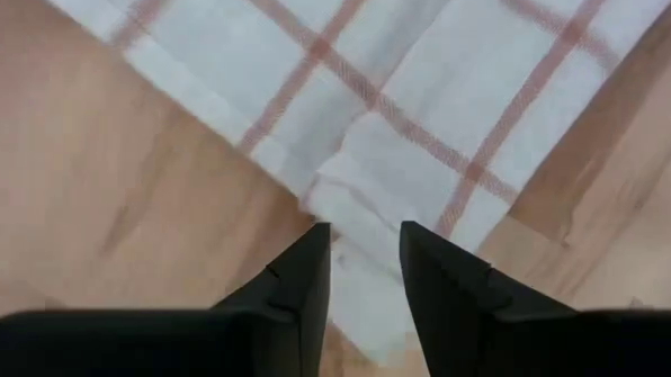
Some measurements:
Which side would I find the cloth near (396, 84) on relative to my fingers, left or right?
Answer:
Right
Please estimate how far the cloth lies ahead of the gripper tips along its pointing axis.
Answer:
65 millimetres
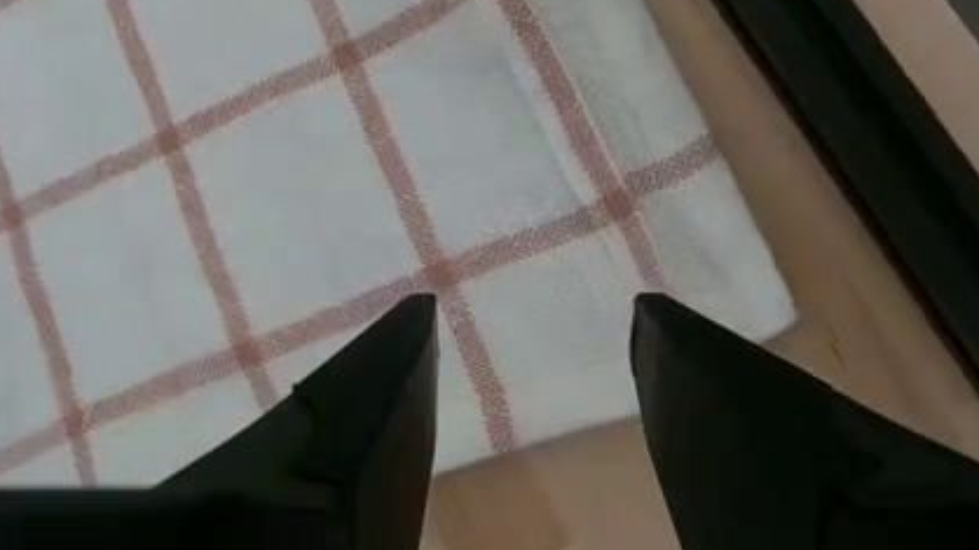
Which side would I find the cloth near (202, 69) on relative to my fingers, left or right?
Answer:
Left
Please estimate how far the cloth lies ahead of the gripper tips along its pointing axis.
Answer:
126 millimetres
